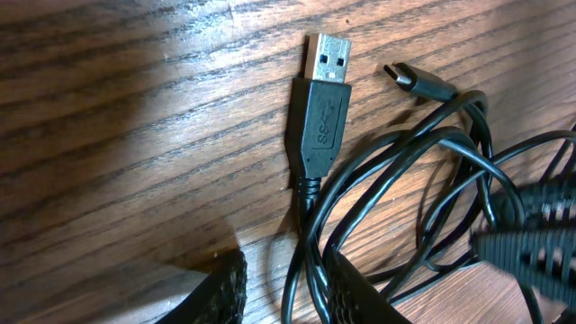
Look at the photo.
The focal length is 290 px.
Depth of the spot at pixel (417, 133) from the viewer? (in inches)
4.2 inches
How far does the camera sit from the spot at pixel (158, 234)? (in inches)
3.1 inches
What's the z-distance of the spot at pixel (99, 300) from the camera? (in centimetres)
7.7 centimetres
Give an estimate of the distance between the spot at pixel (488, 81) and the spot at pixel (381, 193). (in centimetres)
8.4 centimetres
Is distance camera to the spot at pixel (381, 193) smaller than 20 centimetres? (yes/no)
yes
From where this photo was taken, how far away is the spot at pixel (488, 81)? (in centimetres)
13.5 centimetres
